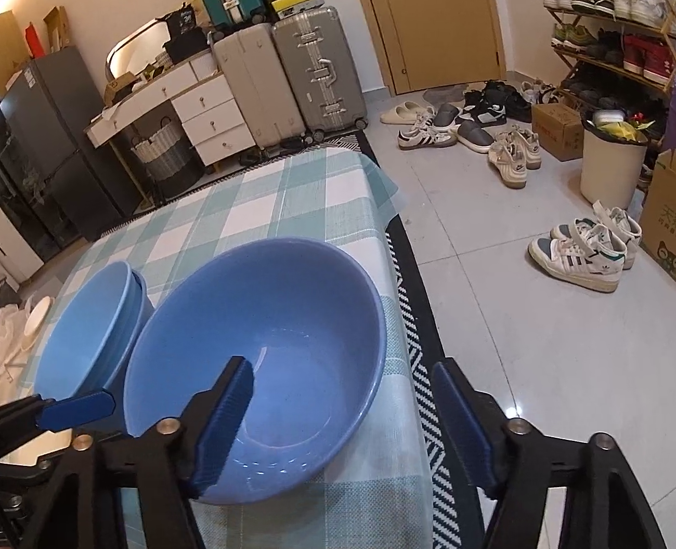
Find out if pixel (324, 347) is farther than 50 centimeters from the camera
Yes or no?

no

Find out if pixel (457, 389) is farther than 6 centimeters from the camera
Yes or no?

yes

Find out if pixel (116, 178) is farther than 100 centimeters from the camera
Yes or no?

yes

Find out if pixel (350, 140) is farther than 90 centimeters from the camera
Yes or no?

yes

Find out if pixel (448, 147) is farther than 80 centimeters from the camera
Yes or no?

yes

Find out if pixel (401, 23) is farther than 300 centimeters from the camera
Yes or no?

no

